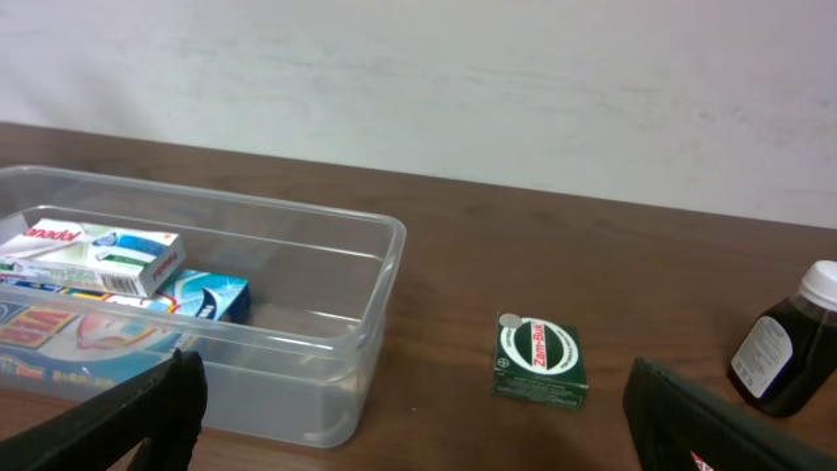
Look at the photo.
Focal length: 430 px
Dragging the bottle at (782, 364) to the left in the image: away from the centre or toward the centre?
toward the centre
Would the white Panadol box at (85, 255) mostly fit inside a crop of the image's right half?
no
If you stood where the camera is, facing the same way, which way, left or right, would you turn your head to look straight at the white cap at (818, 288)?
right
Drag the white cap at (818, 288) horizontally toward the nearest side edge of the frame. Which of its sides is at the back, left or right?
left
